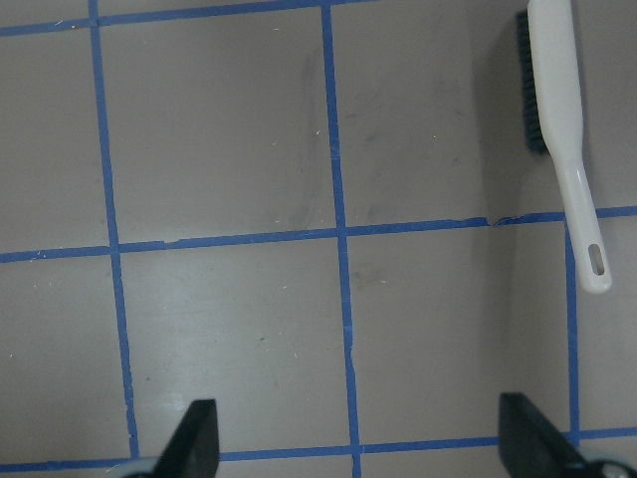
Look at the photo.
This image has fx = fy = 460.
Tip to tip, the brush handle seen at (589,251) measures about 12 cm.
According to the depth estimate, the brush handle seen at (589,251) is 40 cm from the camera.
